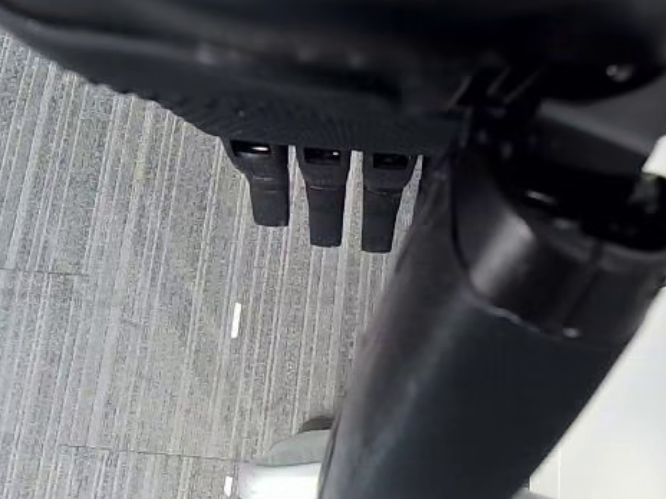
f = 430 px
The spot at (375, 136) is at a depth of 7 cm.
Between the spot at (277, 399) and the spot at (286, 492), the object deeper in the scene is the spot at (277, 399).
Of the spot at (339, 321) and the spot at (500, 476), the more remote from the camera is the spot at (339, 321).
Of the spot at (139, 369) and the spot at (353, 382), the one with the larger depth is the spot at (139, 369).
